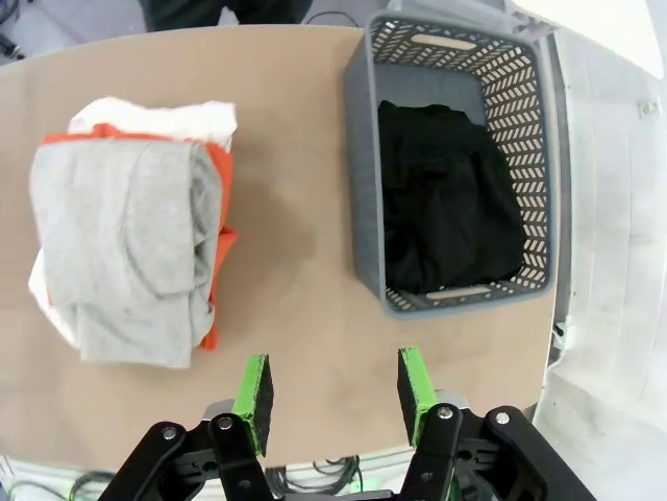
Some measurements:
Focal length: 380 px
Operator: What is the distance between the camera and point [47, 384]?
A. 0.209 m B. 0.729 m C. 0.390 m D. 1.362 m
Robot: C.
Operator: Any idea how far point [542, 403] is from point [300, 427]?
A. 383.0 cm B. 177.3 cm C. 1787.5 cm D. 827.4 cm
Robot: B.
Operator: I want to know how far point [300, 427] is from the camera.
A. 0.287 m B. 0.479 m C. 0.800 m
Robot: B.
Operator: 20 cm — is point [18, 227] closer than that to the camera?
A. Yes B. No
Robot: B.
